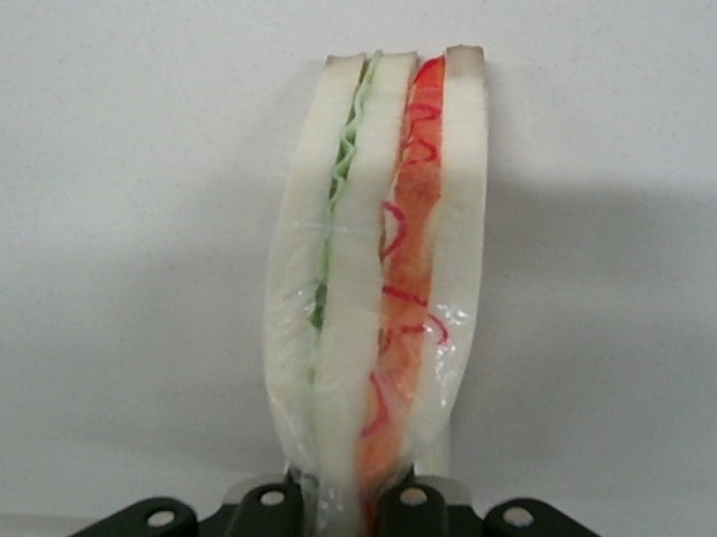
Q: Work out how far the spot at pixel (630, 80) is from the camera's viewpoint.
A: 186 mm
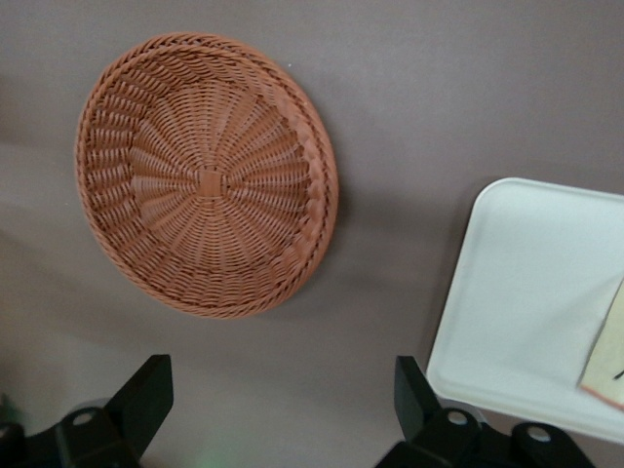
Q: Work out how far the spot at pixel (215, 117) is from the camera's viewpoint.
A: 407 mm
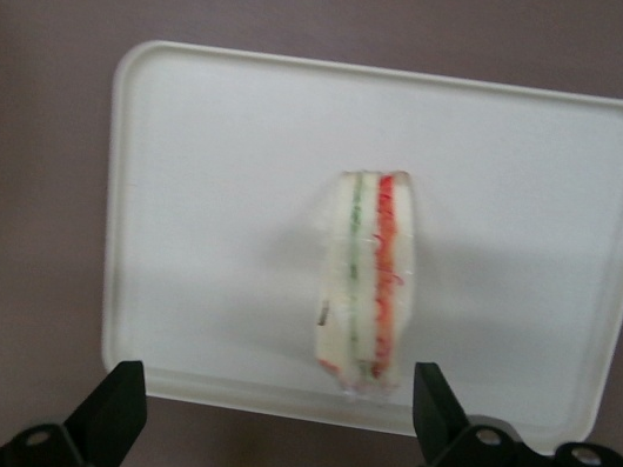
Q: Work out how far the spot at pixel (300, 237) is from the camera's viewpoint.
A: 336 mm
